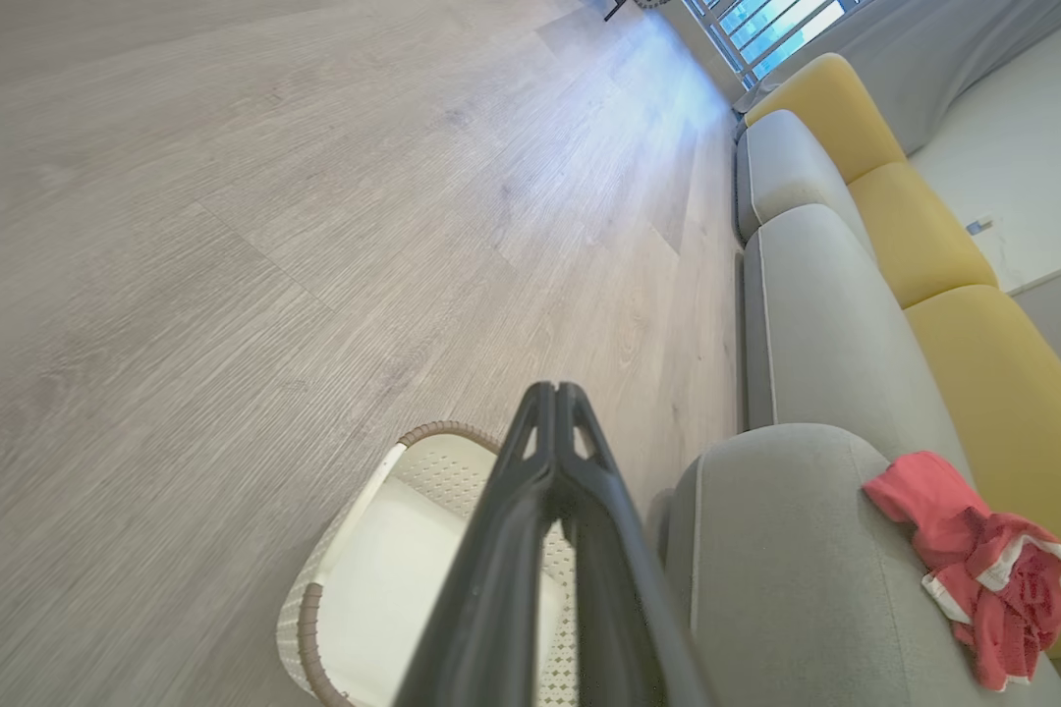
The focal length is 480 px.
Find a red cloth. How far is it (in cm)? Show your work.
Location: (1000, 582)
Edges: (928, 591), (1038, 525)
Size in pixels = √((1038 − 928)² + (591 − 525)²) = 128 px
Real size ≈ 13.1 cm
Distance from the camera = focal length × real size / size in pixels = 480 × 13.1 / 128 = 49.1 cm
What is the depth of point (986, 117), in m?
2.660
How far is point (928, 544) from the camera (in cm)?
51.5
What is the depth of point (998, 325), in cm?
147.2
